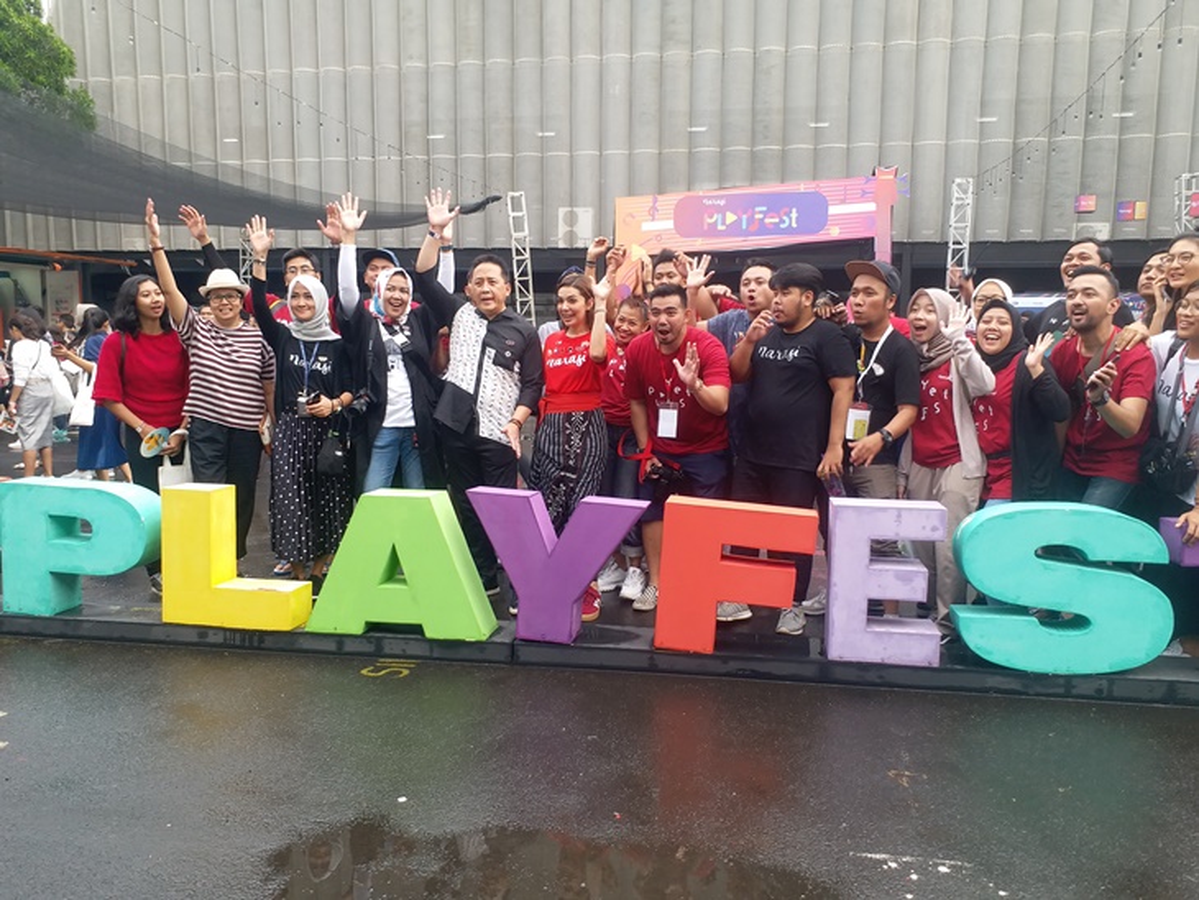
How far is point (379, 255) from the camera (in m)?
4.93
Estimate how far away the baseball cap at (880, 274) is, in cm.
434.0
